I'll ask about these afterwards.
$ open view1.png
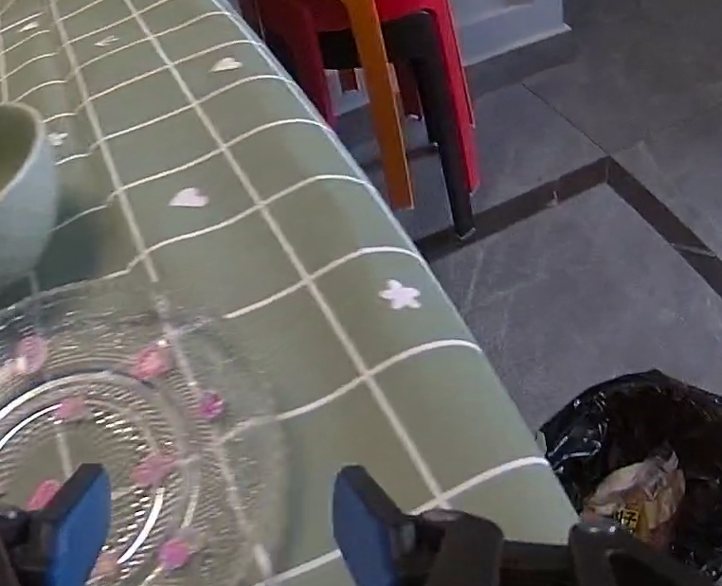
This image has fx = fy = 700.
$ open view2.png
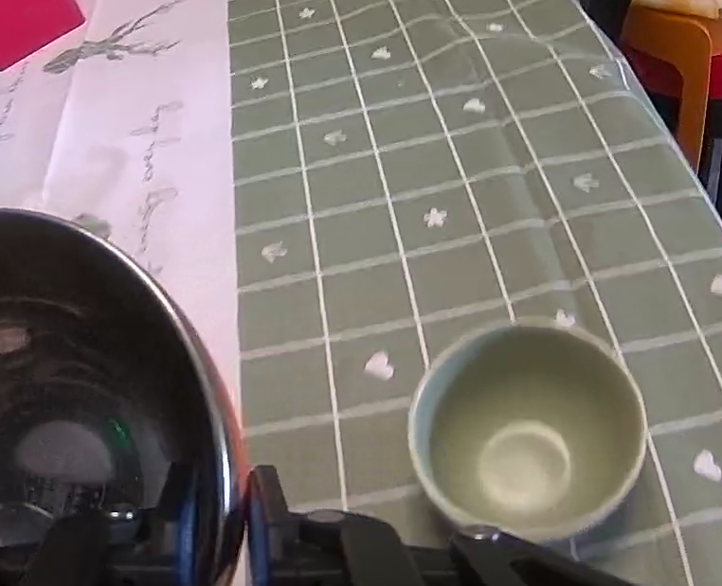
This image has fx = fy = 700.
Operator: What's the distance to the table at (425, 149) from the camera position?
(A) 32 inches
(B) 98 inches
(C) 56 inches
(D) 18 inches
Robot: D
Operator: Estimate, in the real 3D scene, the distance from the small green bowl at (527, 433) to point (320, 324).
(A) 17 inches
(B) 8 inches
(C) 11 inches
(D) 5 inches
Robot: D
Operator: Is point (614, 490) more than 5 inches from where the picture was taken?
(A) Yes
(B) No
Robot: A
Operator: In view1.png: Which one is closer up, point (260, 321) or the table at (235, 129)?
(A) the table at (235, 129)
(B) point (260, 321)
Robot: B
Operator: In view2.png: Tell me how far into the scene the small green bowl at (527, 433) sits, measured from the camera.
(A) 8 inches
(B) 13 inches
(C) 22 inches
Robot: B
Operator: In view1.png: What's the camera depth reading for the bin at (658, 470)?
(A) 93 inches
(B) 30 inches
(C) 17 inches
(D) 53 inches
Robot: B
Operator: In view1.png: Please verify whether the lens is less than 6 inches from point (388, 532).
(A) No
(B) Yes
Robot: B
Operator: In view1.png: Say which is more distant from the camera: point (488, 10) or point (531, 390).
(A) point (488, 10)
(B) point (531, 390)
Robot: A
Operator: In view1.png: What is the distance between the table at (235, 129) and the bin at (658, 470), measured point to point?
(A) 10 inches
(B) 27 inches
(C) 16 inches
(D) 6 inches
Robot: B
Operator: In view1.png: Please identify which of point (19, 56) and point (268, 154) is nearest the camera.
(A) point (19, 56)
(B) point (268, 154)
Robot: B
